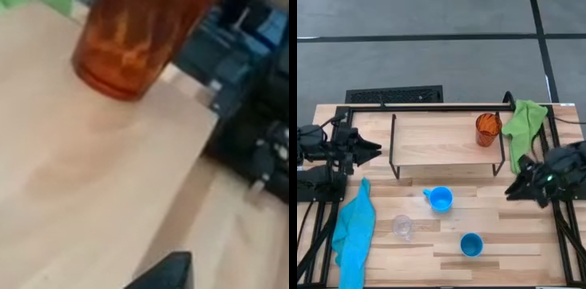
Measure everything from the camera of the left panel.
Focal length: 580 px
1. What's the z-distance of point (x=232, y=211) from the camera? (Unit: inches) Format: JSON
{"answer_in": 28.3}
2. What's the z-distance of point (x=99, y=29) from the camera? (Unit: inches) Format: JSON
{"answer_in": 17.6}
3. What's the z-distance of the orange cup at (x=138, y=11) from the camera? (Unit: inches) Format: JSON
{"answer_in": 16.8}
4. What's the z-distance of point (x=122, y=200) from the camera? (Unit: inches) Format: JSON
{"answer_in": 14.6}
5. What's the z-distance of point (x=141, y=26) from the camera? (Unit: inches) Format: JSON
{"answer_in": 17.0}
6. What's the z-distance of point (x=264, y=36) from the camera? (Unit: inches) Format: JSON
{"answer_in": 131.9}
